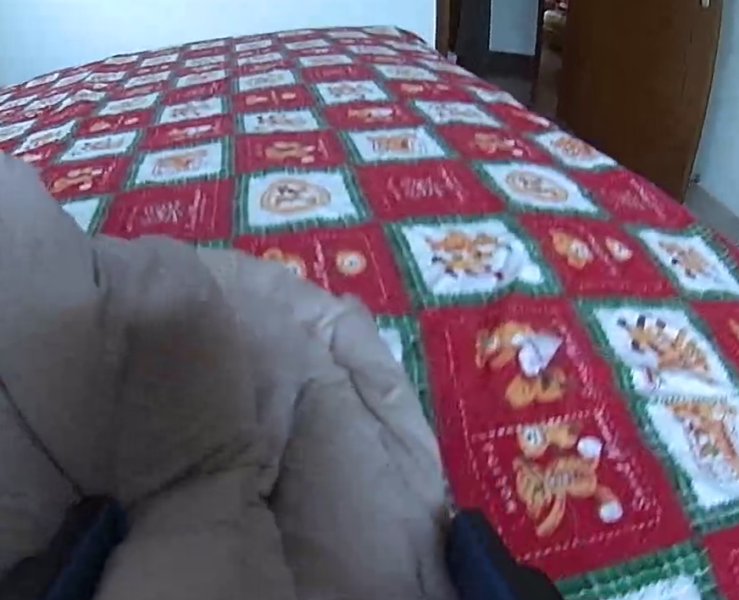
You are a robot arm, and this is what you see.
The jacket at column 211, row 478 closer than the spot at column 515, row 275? Yes
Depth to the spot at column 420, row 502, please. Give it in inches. Its depth is about 4.4 inches.
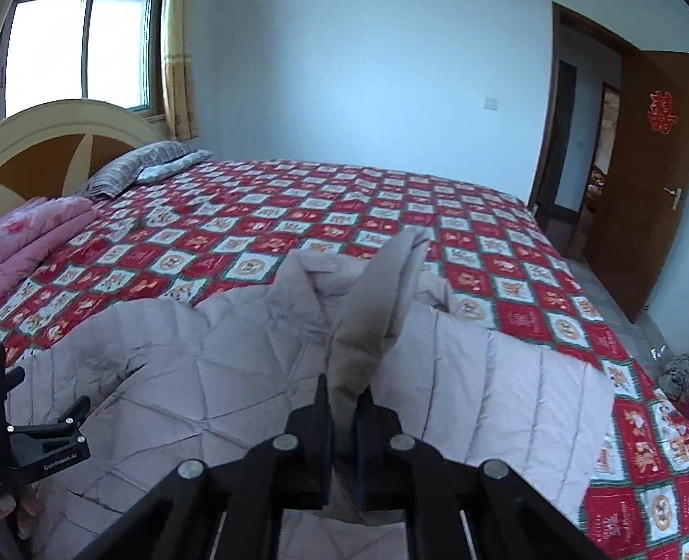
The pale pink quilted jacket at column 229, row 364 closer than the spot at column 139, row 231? Yes
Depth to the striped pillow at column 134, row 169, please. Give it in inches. Its depth is about 42.6 inches.
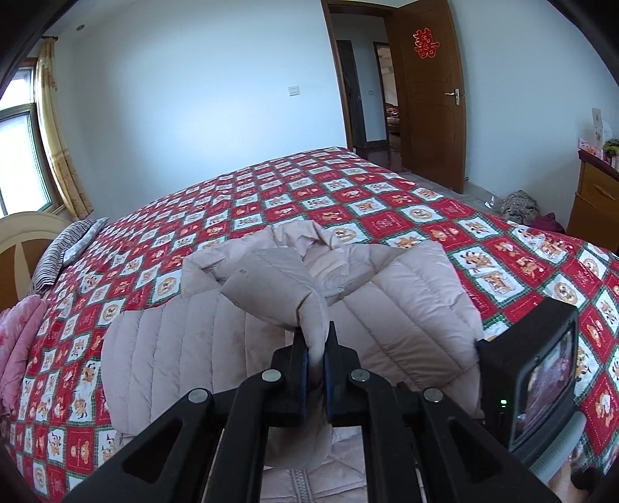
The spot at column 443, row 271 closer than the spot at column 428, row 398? No
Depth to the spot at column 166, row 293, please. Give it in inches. Its depth is about 16.5 inches.
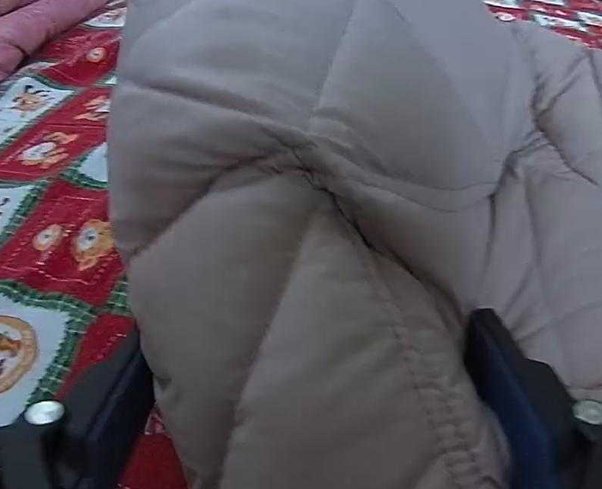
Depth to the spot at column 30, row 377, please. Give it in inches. Its depth is about 7.4 inches.
